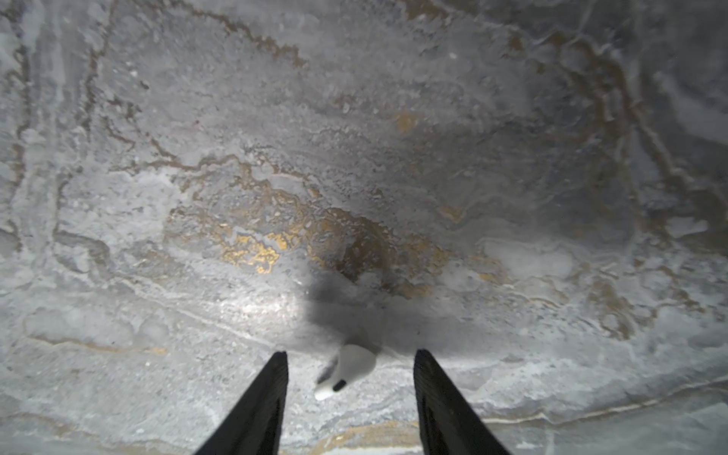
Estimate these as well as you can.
the white earbud ahead of fingertips along the gripper's axis: 12 millimeters
